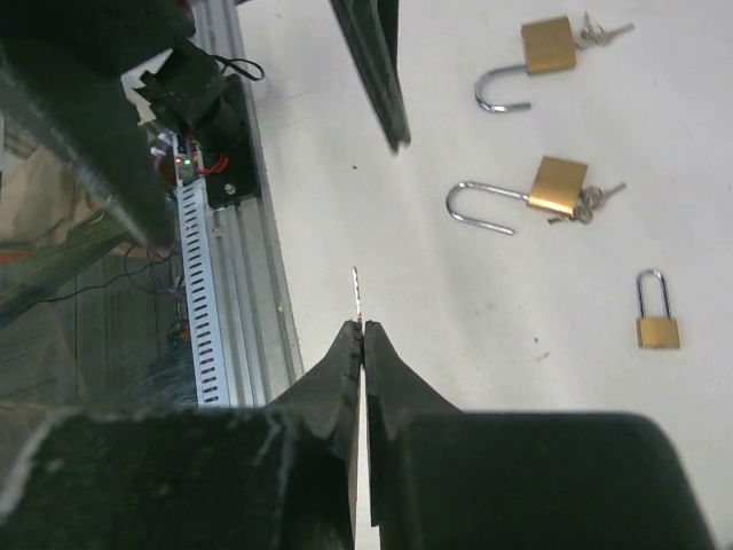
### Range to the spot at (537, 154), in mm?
Depth: 477 millimetres.

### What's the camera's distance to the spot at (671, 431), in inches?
Its depth is about 14.7 inches.

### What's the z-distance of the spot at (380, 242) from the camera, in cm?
It's about 49.2 centimetres away.

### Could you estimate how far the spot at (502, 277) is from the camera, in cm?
I'd say 44.7 centimetres.

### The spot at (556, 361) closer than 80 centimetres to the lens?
Yes

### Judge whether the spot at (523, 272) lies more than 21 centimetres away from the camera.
Yes

